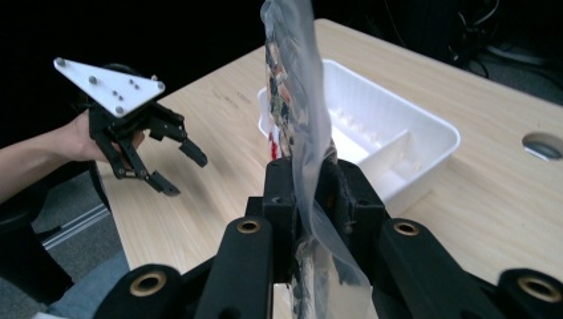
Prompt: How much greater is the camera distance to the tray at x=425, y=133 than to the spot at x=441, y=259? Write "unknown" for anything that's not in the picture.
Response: 276 millimeters

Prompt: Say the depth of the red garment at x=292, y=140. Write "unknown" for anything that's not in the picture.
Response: unknown

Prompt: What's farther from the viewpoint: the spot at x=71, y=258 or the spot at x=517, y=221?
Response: the spot at x=71, y=258

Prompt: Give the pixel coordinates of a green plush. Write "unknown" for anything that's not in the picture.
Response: unknown

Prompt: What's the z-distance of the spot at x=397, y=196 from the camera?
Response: 280 millimeters

